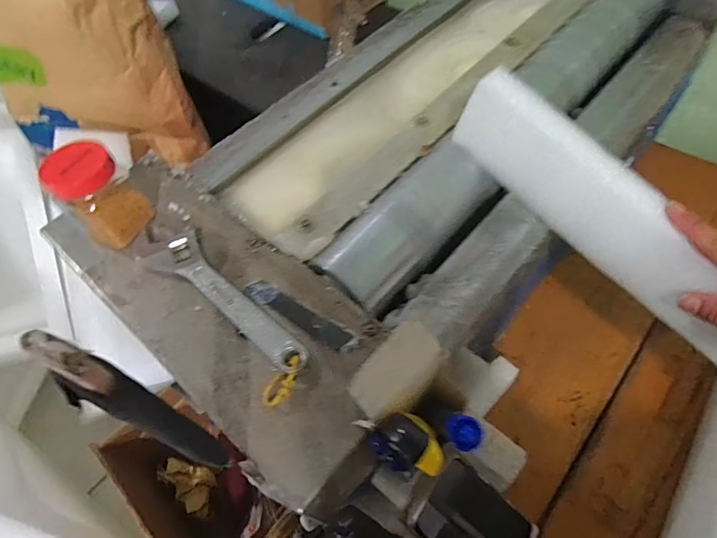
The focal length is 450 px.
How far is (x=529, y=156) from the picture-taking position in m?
0.385

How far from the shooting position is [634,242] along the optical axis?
367 mm

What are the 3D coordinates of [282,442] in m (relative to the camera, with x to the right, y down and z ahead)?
(-0.050, 0.114, 0.295)

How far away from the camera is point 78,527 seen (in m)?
0.706

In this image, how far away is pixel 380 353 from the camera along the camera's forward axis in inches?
10.94

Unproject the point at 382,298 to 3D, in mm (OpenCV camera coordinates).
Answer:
(20, 25, 382)

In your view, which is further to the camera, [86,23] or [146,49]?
[146,49]

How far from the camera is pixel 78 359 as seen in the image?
139 mm

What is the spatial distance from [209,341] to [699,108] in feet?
3.001

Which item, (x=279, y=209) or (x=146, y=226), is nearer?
(x=146, y=226)

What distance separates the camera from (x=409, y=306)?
1.304ft

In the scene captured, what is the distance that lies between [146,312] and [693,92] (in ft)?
3.083

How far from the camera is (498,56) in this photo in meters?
0.542

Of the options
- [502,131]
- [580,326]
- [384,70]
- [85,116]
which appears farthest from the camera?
[85,116]

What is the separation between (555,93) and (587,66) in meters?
0.061

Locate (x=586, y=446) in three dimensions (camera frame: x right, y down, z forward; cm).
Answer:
(28.4, 22.2, 56.4)

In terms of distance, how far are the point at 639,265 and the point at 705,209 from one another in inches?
19.08

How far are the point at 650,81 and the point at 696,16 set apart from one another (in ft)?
0.458

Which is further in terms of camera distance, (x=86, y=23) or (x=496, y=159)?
(x=86, y=23)

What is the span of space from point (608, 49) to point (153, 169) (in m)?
0.526

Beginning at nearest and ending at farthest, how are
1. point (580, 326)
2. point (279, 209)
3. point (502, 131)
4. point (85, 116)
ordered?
point (502, 131) → point (279, 209) → point (580, 326) → point (85, 116)

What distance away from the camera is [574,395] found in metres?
0.594

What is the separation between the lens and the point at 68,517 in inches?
27.57
